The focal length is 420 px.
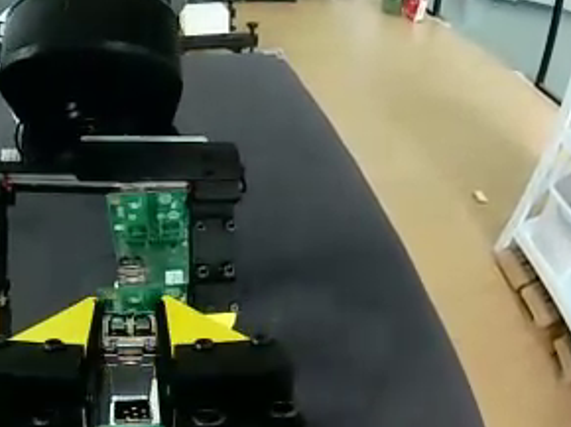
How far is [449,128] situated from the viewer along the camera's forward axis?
2.147 meters

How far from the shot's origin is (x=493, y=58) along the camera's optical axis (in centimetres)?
311.7

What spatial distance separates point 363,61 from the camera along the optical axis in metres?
2.643

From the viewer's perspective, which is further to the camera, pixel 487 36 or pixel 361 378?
pixel 487 36

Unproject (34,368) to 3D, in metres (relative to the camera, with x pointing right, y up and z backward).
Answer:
(-0.047, -0.034, -0.069)

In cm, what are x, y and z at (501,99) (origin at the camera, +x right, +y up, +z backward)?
(155.2, 68.0, -253.7)

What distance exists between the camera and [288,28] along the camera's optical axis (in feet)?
9.807

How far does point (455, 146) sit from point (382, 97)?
540 millimetres

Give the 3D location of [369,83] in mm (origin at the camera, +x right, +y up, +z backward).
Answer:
(538, 748, -2411)

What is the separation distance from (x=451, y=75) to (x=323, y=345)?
280.0cm

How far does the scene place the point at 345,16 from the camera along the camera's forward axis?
334.2cm

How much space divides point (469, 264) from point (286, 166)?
1.196 metres

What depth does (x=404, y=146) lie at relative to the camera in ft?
6.434

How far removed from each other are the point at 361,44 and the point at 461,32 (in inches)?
55.61

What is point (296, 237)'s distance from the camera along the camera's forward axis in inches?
17.58

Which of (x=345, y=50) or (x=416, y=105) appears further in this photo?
(x=345, y=50)

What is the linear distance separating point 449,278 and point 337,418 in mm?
1234

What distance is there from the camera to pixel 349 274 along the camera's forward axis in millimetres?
418

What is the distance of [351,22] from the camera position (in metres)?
3.255

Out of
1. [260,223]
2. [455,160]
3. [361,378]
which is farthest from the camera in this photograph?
[455,160]

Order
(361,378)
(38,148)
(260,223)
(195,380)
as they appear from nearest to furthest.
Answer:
1. (195,380)
2. (38,148)
3. (361,378)
4. (260,223)

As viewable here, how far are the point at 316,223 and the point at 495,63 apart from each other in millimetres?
3340

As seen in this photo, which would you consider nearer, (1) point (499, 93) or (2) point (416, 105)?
(2) point (416, 105)
